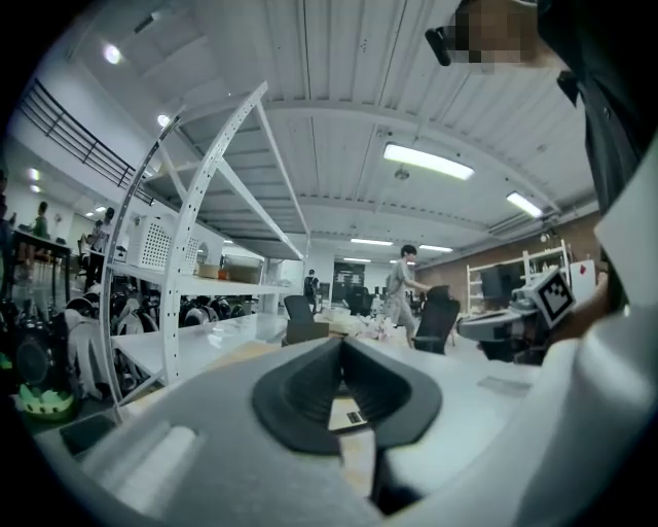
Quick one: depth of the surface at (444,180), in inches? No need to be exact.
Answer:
About 84 in.
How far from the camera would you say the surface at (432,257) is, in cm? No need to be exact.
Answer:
About 510 cm.
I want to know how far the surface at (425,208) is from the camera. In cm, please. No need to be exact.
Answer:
About 304 cm.
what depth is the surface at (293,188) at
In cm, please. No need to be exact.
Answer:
About 283 cm.
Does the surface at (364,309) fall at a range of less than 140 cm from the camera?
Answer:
No.
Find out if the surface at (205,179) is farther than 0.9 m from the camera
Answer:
No.
